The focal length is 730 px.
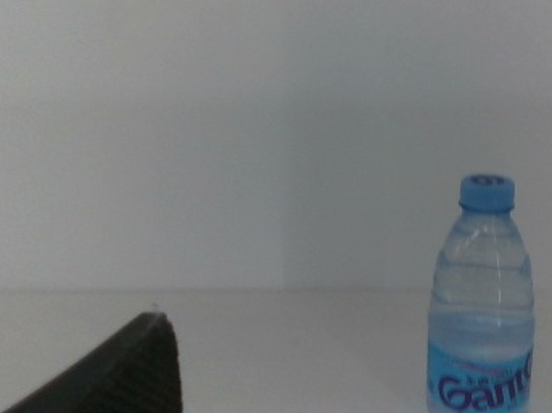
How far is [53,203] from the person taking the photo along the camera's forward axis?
0.651 m

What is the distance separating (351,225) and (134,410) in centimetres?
53.6

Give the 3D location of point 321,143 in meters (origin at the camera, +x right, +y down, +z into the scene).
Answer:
(0.038, -0.053, 0.609)

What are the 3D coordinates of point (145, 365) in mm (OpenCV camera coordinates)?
(-18, 22, 106)

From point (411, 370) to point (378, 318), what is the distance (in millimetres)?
83

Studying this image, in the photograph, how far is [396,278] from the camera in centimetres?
64.6

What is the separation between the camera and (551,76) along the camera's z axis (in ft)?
1.871

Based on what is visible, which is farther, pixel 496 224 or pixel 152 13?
pixel 152 13

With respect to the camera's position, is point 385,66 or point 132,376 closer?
point 132,376

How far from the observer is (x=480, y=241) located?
41.1cm

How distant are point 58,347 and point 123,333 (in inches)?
19.63

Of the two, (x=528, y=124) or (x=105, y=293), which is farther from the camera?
(x=105, y=293)

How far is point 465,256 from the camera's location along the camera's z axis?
1.362ft

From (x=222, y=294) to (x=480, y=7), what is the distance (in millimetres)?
331

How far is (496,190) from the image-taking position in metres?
0.399

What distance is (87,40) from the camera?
60.0cm

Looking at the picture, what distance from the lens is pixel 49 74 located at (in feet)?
2.010

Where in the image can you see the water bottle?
[480, 306]
